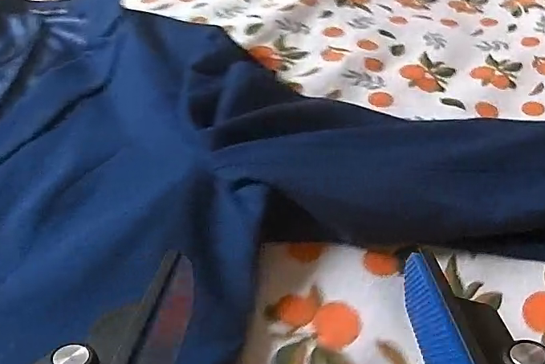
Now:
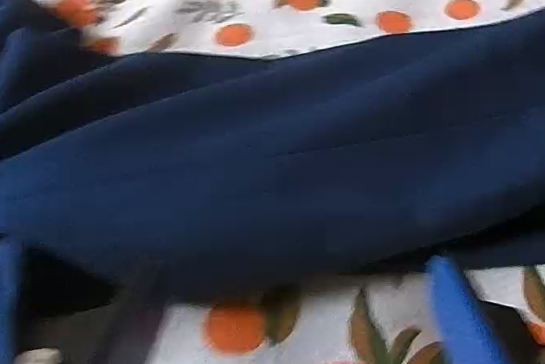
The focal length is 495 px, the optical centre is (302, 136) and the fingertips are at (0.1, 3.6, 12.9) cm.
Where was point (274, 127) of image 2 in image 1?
[417, 156]
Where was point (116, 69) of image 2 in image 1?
[313, 105]
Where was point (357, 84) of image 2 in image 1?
[464, 141]
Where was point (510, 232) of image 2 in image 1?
[541, 239]
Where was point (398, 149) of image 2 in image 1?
[485, 179]
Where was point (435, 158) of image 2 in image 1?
[504, 188]
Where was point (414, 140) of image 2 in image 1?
[494, 176]
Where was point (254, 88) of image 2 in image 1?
[403, 132]
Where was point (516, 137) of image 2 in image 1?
out of view
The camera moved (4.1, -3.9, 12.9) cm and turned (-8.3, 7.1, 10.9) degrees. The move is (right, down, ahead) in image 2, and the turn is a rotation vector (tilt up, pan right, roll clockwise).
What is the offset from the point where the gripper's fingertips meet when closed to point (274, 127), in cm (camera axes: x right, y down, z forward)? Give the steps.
In image 1: (417, 156)
Lens distortion: small
Corrected for the turn = (417, 156) rotated by (8.3, -7.1, -10.9) degrees = (350, 69)
Shift in x = 350 - 274 = 76 px
Pixels from centre = 350 - 302 = 48 px
Depth = (focal length · move right - pixels from centre · move ahead) / shift = (495 · 4.1 - 48 · 12.9) / 76 = (2029.5 - 619.2) / 76 = 1410.3 / 76 = 18.6 cm
Right of the camera = (x - centre x) · depth / focal length = (274 - 302) · 18.6 / 495 = -1.1 cm
Down from the camera = (y - centre y) · depth / focal length = (127 - 136) · 18.6 / 495 = -0.3 cm
From the fingertips = (right, down, depth) - fingertips = (-1.1, -0.3, 18.6) - (0.1, 3.6, 12.9) = (-1.2, -3.9, 5.7) cm
Between the fingers? no
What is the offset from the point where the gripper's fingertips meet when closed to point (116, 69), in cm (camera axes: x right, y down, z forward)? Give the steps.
In image 1: (313, 105)
Lens distortion: too large to triangulate
Depth ≈ 21.5 cm
Right of the camera ≈ -8.6 cm
Down from the camera ≈ -3.1 cm
From the fingertips = (right, down, depth) - fingertips = (-8.6, -3.1, 21.5) - (0.1, 3.6, 12.9) = (-8.7, -6.7, 8.6) cm
Between the fingers? no
